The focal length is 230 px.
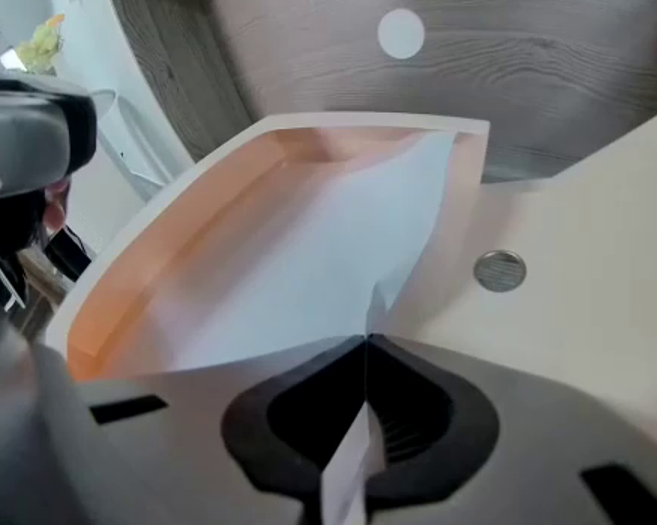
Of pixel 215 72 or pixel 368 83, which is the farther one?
pixel 215 72

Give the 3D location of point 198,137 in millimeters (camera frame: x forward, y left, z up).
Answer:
(326, 223, 196)

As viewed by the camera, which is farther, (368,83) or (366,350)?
(368,83)

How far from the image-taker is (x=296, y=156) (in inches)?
8.03

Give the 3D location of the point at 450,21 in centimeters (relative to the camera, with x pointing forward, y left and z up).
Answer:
(10.9, -9.6, 20.5)

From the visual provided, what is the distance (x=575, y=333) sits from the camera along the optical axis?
0.203 ft

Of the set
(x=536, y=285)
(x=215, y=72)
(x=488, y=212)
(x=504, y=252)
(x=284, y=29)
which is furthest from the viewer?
(x=215, y=72)

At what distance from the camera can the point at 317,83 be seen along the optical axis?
24.2cm

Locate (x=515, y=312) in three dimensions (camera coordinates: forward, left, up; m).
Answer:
(0.089, -0.090, -0.028)

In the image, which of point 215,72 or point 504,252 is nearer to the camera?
point 504,252

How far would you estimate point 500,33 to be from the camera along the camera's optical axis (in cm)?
9.4

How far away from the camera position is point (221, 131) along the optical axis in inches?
13.67

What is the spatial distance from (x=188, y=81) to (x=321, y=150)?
0.294m

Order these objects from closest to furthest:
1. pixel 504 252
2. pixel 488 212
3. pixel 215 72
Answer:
1. pixel 504 252
2. pixel 488 212
3. pixel 215 72

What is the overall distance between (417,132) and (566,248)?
0.386 feet

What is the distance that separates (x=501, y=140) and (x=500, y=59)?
84 mm

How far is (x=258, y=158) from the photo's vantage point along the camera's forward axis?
0.190 meters

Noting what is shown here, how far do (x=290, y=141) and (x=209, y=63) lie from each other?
0.911 ft

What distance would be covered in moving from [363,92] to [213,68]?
0.271m

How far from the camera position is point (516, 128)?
14.9 cm

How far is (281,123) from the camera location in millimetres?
194

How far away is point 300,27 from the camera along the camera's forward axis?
0.186 m

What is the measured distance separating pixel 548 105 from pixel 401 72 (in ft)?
0.499
